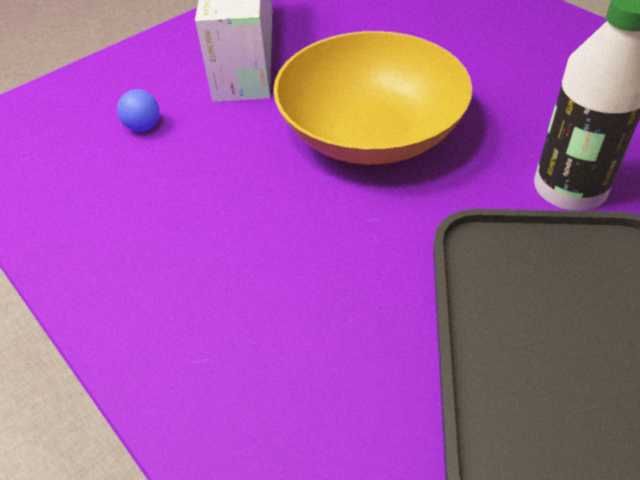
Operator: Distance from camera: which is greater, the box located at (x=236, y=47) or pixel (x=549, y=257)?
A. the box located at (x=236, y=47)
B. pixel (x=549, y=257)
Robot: A.
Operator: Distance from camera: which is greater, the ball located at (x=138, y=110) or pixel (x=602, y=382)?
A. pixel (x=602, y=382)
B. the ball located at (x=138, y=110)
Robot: B.
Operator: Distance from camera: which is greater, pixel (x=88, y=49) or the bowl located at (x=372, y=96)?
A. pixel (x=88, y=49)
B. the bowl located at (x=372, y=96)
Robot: A.
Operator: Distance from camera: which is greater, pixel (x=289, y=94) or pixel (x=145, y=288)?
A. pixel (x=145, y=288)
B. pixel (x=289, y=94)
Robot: B.
